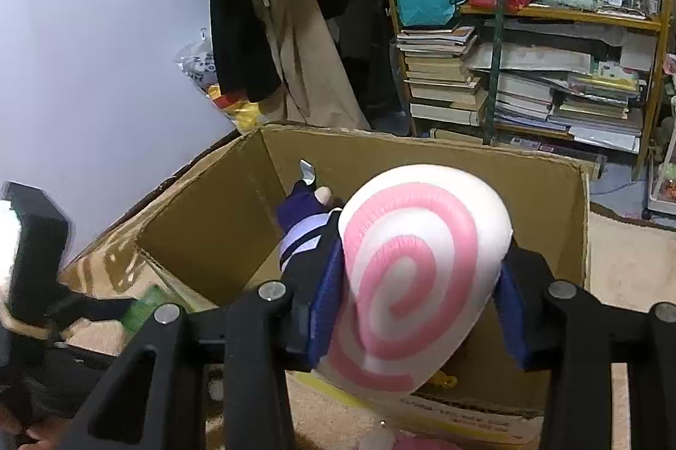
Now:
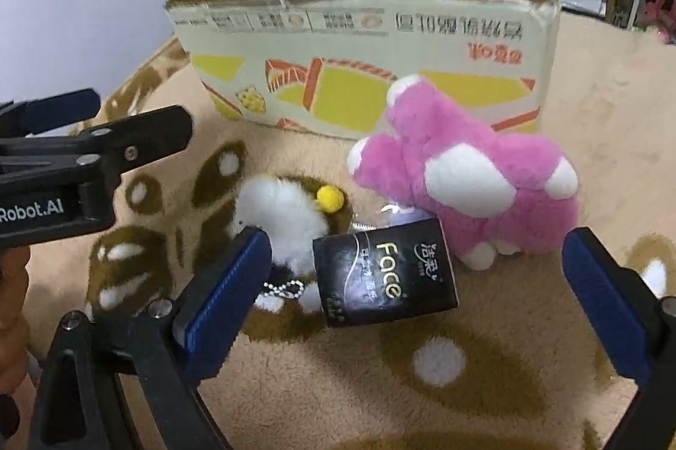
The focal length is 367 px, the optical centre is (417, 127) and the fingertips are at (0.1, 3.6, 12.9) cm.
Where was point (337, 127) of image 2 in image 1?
[323, 393]
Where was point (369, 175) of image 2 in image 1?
out of view
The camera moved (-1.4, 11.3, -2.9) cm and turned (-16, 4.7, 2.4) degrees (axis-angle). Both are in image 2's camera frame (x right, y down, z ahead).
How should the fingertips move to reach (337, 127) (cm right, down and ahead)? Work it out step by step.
In image 1: (323, 393)
Lens distortion: too large to triangulate
Depth by eye ≈ 24.0 cm
Right of the camera = (x - centre x) · depth / focal length = (337 - 417) · 24.0 / 367 = -5.2 cm
Down from the camera = (y - centre y) · depth / focal length = (127 - 127) · 24.0 / 367 = 0.0 cm
Offset = (right, down, depth) - fingertips = (-5.2, 0.0, 24.0) - (0.1, 3.6, 12.9) = (-5.3, -3.6, 11.1) cm
Between the fingers? no
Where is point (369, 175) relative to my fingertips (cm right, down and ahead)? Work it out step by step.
In image 1: out of view, so can't triangulate
Depth by eye ≈ 17.6 cm
Right of the camera = (x - centre x) · depth / focal length = (369 - 417) · 17.6 / 367 = -2.3 cm
Down from the camera = (y - centre y) · depth / focal length = (175 - 127) · 17.6 / 367 = 2.3 cm
Offset = (right, down, depth) - fingertips = (-2.3, 2.3, 17.6) - (0.1, 3.6, 12.9) = (-2.4, -1.3, 4.7) cm
Between the fingers? no
